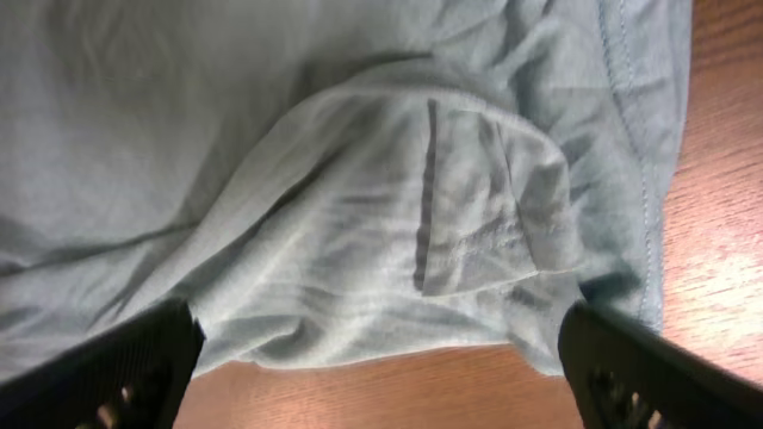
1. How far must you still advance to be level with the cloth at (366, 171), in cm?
9.1 cm
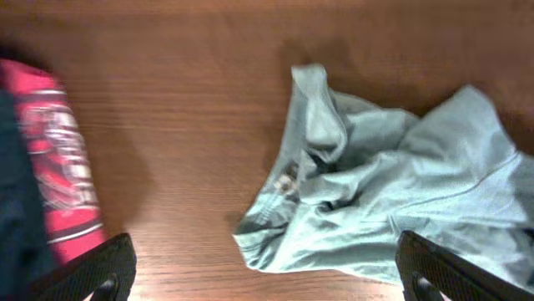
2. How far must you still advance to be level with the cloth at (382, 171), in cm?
11.8 cm
